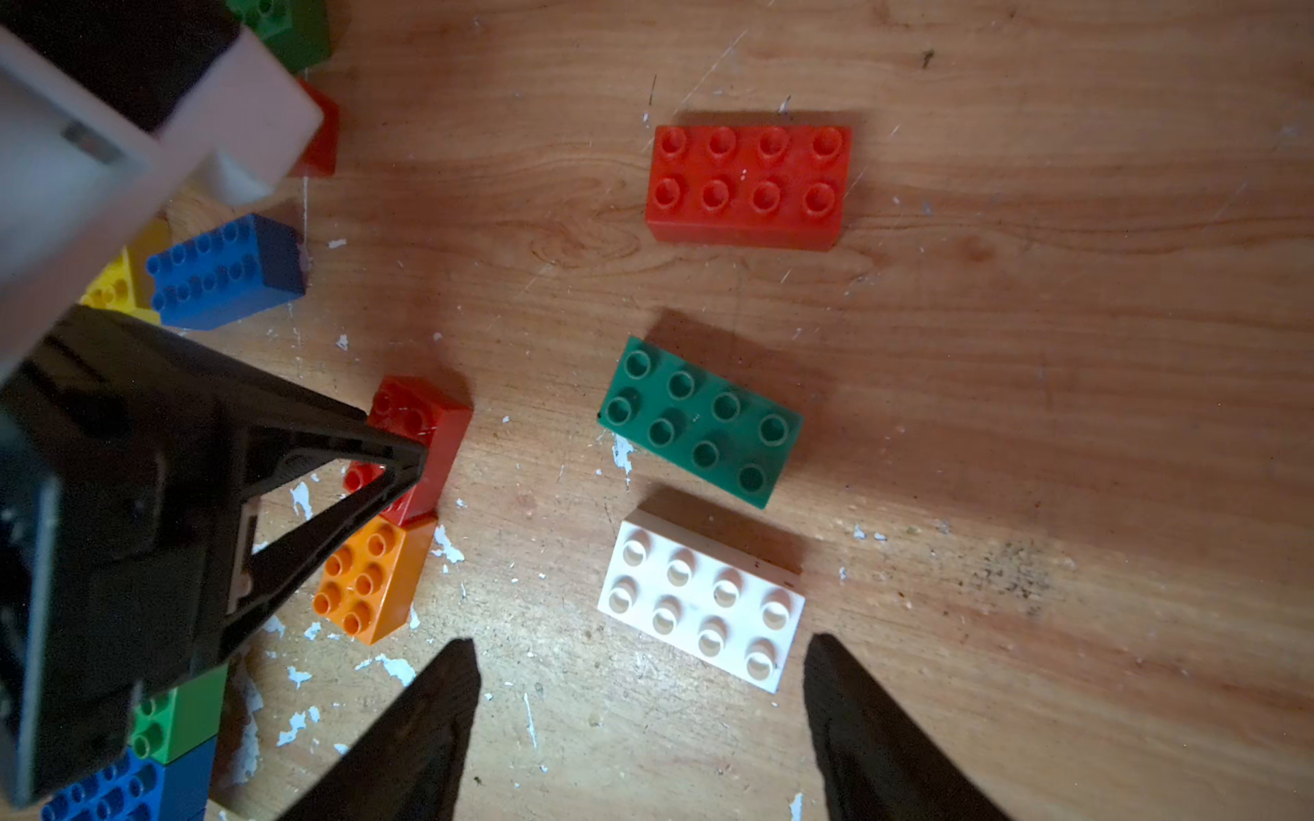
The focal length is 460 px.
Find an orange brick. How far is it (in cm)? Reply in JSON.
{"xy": [371, 571], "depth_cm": 18.9}
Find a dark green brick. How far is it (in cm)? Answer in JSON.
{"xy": [705, 423], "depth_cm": 15.4}
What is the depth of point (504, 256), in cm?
19.5
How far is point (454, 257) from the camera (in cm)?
20.1
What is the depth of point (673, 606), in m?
0.155
